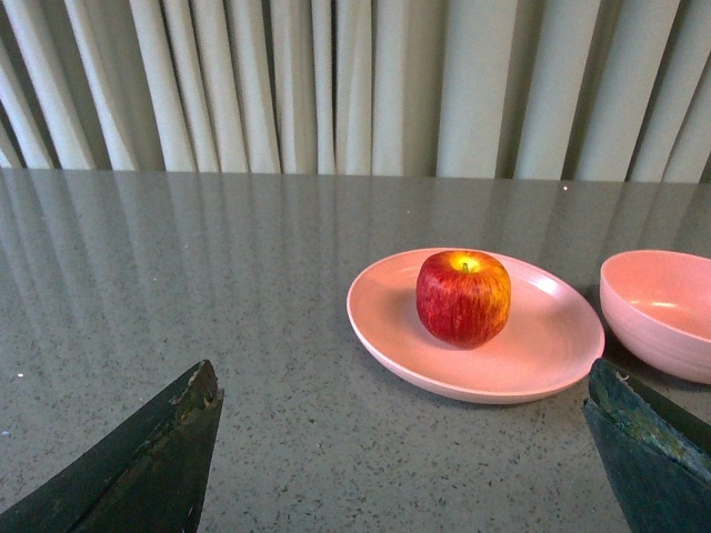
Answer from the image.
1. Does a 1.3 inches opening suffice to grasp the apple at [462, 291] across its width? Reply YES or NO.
NO
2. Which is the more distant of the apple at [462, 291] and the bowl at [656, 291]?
The bowl sits farther back.
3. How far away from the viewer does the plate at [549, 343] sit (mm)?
Maybe 343 millimetres.
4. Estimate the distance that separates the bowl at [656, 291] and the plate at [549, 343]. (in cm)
Approximately 11.9 centimetres.
